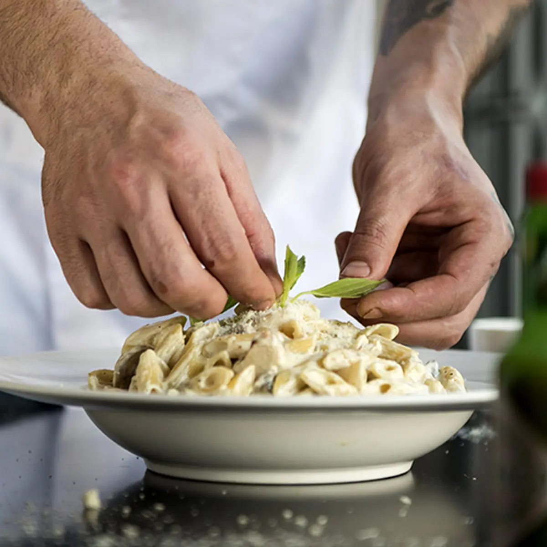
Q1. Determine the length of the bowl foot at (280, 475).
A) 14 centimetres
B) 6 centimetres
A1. A)

